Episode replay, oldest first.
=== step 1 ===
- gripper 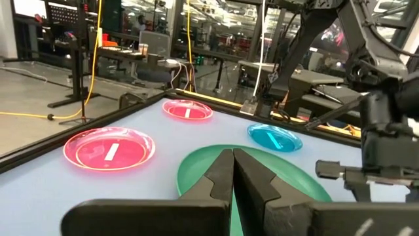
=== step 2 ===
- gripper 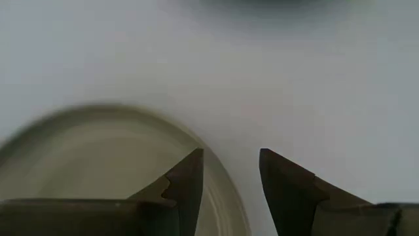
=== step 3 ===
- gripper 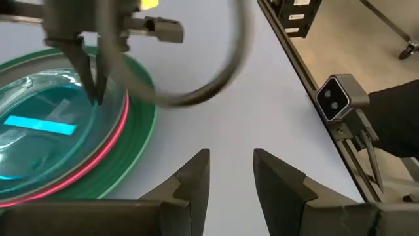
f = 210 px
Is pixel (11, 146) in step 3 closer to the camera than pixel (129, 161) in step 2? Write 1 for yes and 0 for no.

0

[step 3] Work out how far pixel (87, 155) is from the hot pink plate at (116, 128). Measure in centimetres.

3.6 cm

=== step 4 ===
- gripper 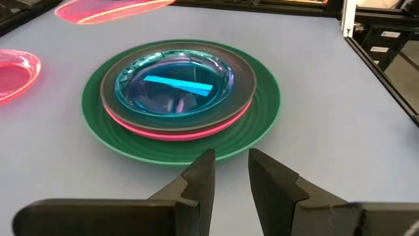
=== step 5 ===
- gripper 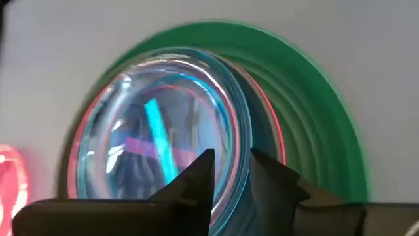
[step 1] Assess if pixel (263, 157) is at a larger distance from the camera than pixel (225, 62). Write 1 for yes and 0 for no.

0

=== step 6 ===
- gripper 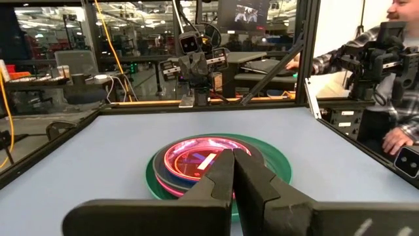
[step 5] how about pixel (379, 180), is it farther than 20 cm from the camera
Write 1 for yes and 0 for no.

0

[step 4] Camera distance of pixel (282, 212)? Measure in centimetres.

6.7 cm

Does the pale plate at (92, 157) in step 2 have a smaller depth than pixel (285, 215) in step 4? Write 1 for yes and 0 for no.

0

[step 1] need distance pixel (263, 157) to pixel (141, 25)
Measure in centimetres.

365.9 cm

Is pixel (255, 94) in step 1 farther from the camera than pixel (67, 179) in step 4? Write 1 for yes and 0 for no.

1

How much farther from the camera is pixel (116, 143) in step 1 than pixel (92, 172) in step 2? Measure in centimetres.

26.6 cm

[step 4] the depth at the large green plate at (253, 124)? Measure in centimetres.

24.8 cm

